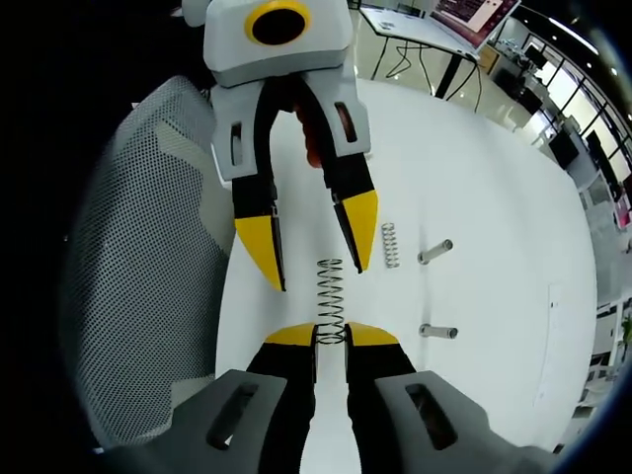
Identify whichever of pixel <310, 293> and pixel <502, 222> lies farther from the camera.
pixel <502, 222>
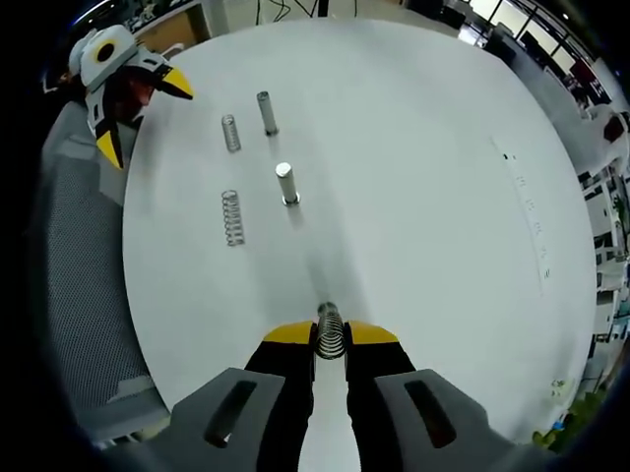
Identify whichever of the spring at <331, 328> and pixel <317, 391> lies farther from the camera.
pixel <317, 391>
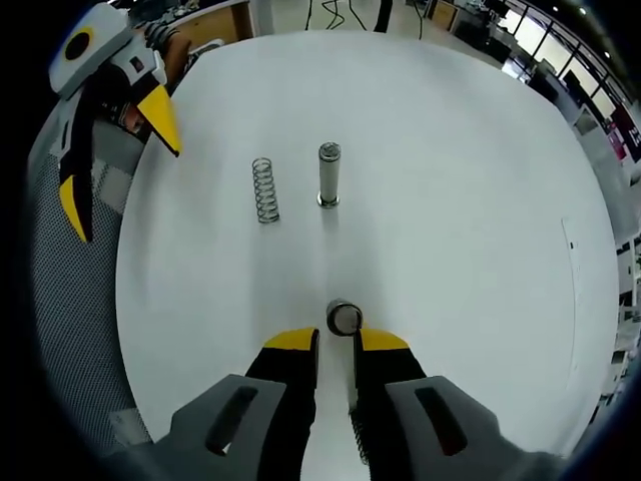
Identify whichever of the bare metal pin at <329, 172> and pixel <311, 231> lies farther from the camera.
pixel <311, 231>
